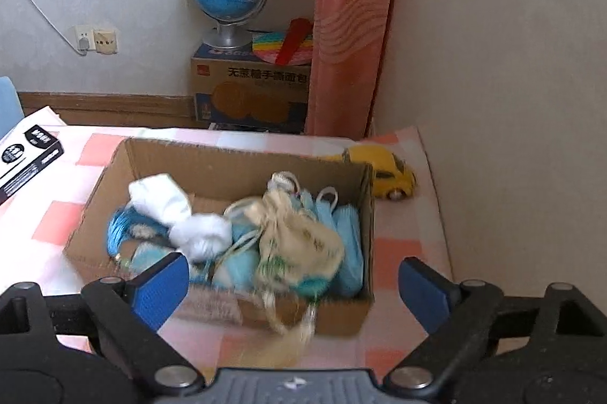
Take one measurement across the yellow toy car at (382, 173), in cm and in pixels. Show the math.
Physical size ≈ 8.2 cm
Edge pixels: (349, 148), (411, 195)
Size in the image = √((411 − 349)² + (195 − 148)²) = 78 px
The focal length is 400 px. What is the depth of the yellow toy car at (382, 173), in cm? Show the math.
Depth = focal length × physical size ÷ size in the image = 400 × 8.2 ÷ 78 = 42.1 cm
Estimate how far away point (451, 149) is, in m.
0.387
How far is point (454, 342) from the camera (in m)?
0.065
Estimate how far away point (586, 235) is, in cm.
16.6
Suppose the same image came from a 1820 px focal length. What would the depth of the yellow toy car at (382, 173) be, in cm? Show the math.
Depth = focal length × physical size ÷ size in the image = 1820 × 8.2 ÷ 78 = 191.3 cm
